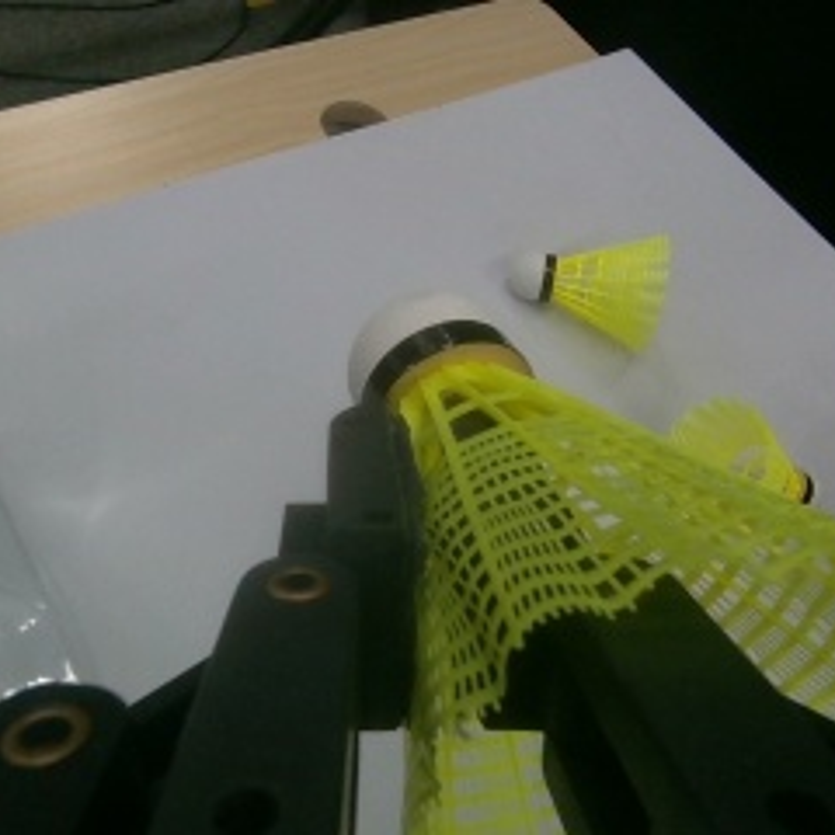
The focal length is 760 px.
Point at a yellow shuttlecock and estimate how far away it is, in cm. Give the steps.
Pixel: (721, 429)
Opposite edges: (687, 412), (809, 473)
Size in pixels = √((809 - 687)² + (473 - 412)²) = 136 px
Actual size ≈ 6.8 cm
Depth = focal length · actual size / size in pixels = 760 · 6.8 / 136 = 38.0 cm
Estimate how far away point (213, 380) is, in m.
0.362
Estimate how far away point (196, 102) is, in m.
0.477
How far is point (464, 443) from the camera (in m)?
0.094
